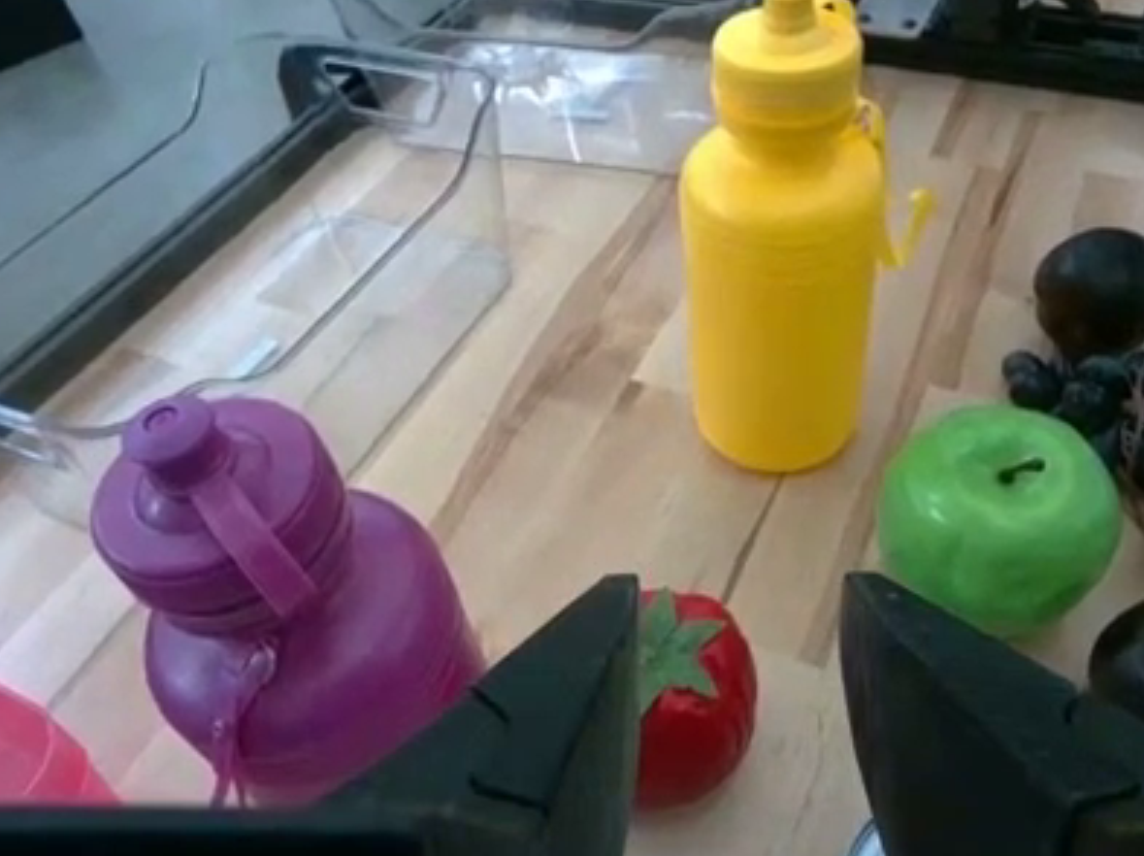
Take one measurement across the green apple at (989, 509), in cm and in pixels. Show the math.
True size ≈ 7.7 cm
Opposite edges: (891, 460), (1104, 567)
Size in pixels = √((1104 - 891)² + (567 - 460)²) = 238 px
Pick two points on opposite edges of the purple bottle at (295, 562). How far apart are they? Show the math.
True size ≈ 6.3 cm
Opposite edges: (147, 656), (389, 504)
Size in pixels = √((389 - 147)² + (656 - 504)²) = 286 px
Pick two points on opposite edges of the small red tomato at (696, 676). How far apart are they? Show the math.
True size ≈ 6.2 cm
Opposite edges: (694, 800), (698, 596)
Size in pixels = √((698 - 694)² + (800 - 596)²) = 204 px
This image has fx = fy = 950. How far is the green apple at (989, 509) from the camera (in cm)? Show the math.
Distance from the camera = focal length · true size / size in pixels = 950 · 7.7 / 238 = 30.7 cm
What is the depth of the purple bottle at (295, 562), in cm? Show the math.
Distance from the camera = focal length · true size / size in pixels = 950 · 6.3 / 286 = 20.9 cm
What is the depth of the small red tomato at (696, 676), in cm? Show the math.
Distance from the camera = focal length · true size / size in pixels = 950 · 6.2 / 204 = 28.9 cm
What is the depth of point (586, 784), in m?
0.069
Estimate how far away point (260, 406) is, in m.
0.199
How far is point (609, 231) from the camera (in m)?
0.531
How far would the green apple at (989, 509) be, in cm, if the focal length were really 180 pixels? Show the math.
Distance from the camera = focal length · true size / size in pixels = 180 · 7.7 / 238 = 5.8 cm
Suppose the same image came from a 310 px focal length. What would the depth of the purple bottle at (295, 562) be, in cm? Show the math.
Distance from the camera = focal length · true size / size in pixels = 310 · 6.3 / 286 = 6.8 cm
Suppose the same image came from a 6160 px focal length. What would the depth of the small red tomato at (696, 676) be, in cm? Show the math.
Distance from the camera = focal length · true size / size in pixels = 6160 · 6.2 / 204 = 187.2 cm
